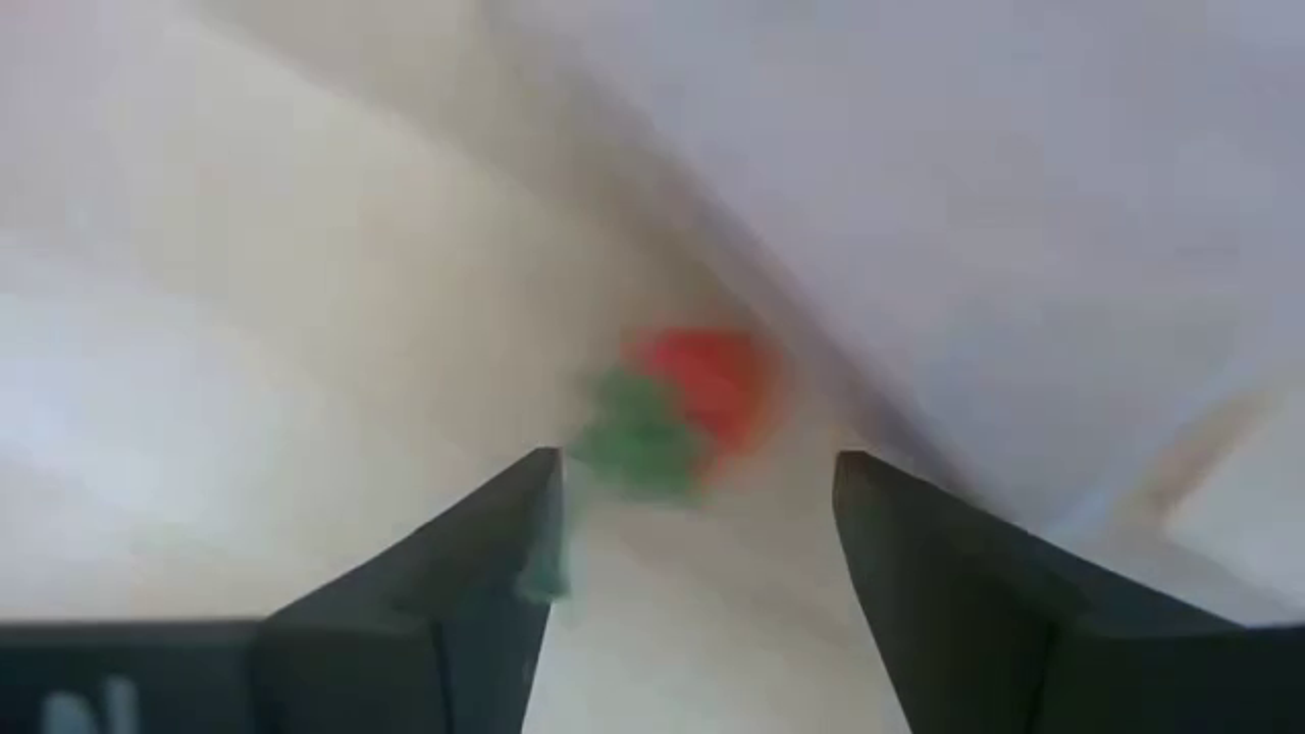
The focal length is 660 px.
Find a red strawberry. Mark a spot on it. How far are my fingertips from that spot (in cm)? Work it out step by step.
Where the fingertips would meet: at (717, 481), depth ~ 10.9 cm
Red strawberry: at (702, 398), depth ~ 11.4 cm
Ahead = object depth - fingertip depth = 11.4 - 10.9 = 0.5 cm
Right of the fingertips ~ -0.2 cm
Down from the fingertips ~ -1.3 cm
Straight-line distance = sqrt(ahead**2 + right**2 + down**2) = sqrt(0.5**2 + (-0.2)**2 + (-1.3)**2) = 1.4 cm
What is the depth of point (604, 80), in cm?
9.6
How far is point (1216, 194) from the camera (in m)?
0.09
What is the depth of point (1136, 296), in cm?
9.2
